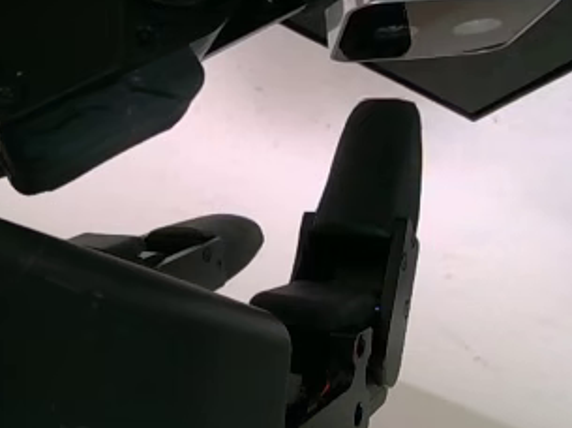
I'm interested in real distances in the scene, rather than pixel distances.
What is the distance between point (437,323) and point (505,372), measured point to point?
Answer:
~4.5 in.
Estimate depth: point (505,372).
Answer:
~24.8 in.
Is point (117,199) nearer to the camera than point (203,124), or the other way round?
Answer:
Point (203,124).
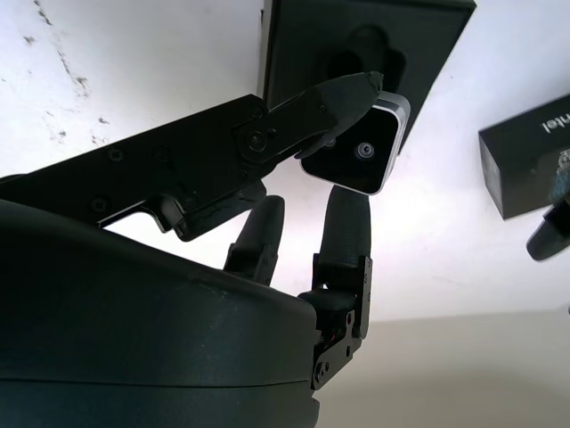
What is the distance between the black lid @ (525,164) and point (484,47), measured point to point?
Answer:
~3.5 in.
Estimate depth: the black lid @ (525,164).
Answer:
~9.6 in.
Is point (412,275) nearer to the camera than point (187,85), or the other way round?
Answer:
Point (187,85).
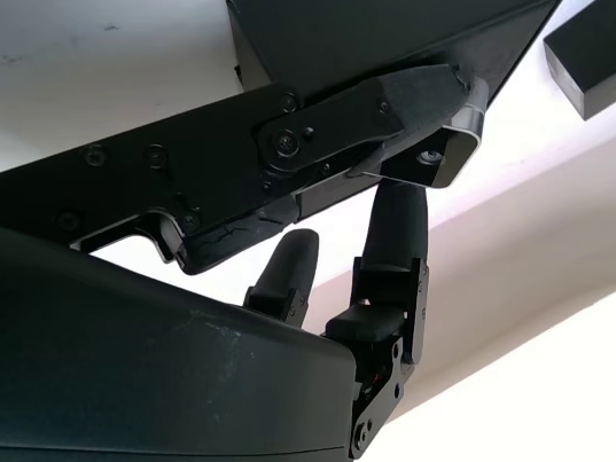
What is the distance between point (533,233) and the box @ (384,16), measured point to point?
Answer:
~42.4 in.
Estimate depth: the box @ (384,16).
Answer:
~4.5 in.
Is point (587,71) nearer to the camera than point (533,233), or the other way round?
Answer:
Point (587,71).
